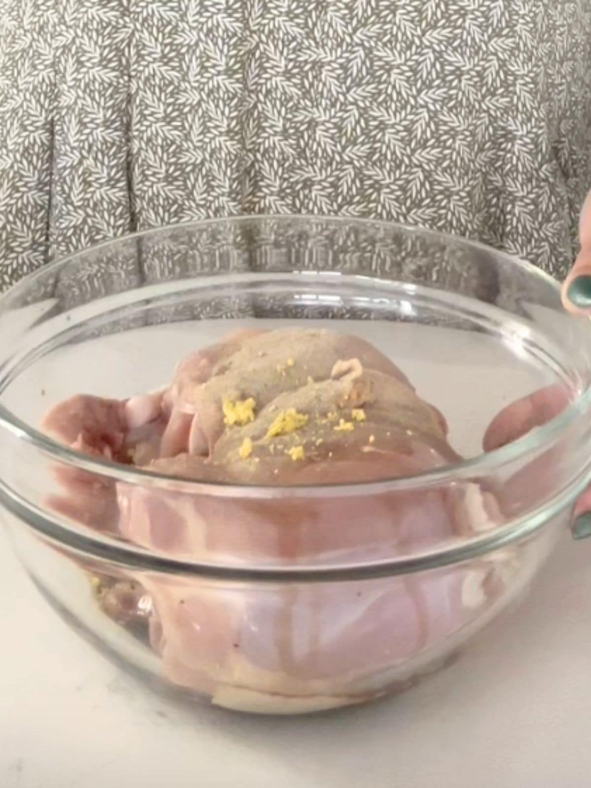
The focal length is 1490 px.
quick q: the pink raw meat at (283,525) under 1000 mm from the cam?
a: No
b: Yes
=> b
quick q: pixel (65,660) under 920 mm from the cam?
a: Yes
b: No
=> a
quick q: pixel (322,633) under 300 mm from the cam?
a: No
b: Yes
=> a
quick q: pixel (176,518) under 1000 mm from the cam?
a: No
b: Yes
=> b
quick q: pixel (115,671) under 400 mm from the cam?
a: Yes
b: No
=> b
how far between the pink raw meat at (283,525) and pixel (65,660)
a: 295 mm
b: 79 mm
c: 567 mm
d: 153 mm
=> d
